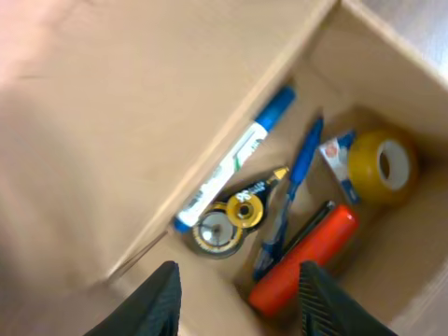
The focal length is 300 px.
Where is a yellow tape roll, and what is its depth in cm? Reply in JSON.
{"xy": [383, 157], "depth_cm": 22.7}
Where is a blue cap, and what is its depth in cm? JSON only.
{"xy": [268, 118], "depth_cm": 23.6}
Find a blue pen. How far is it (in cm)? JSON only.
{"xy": [271, 252], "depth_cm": 25.1}
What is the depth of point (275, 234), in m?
0.252
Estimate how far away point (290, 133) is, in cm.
25.4
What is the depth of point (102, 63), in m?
0.174
